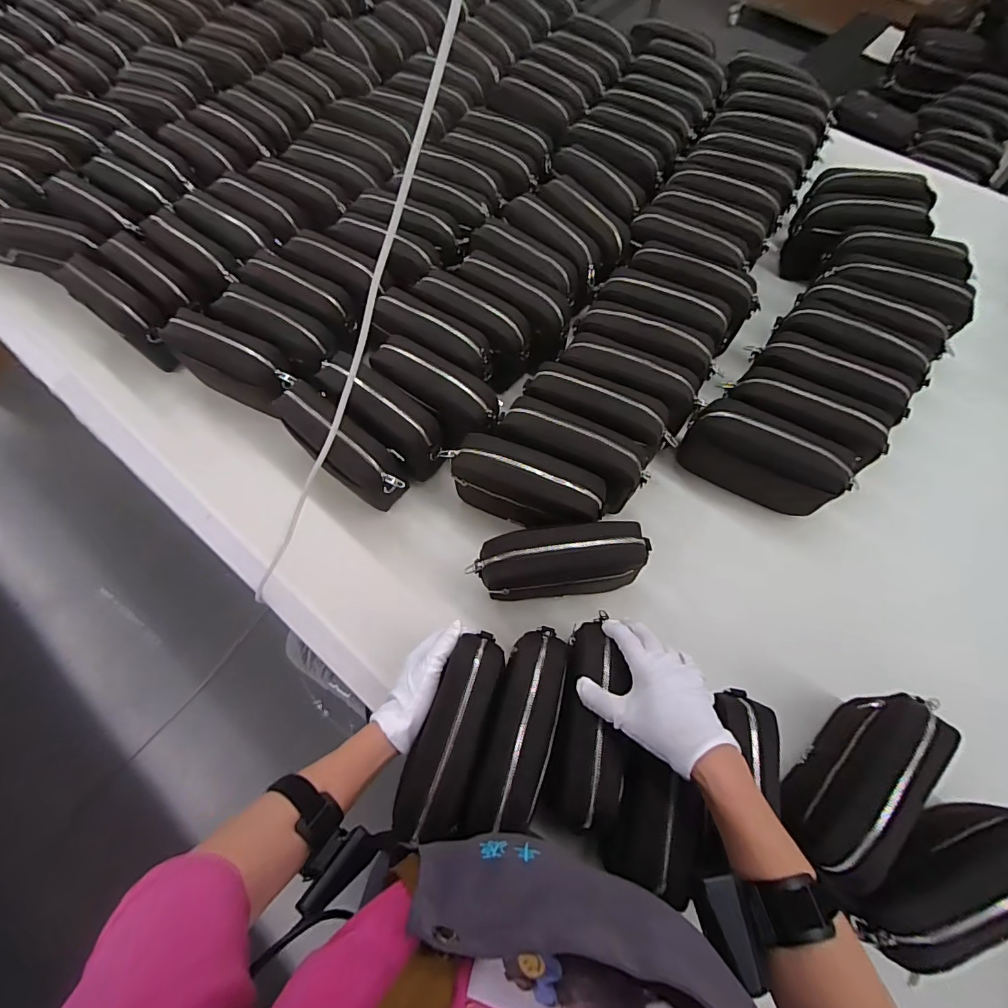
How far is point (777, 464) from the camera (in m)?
0.625
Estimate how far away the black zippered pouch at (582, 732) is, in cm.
47.2
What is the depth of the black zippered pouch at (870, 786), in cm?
48.6
